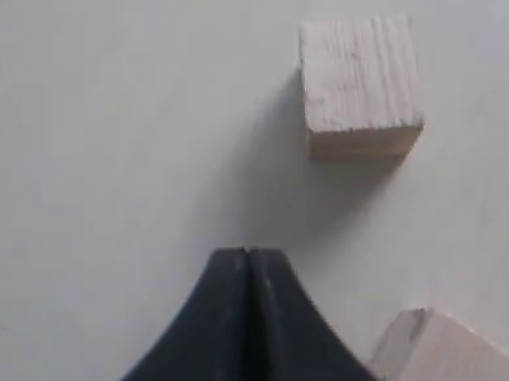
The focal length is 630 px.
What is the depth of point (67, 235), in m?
0.315
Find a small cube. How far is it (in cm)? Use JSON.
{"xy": [359, 69], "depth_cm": 27.7}
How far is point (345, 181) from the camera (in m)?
0.313
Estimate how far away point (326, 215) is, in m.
0.309
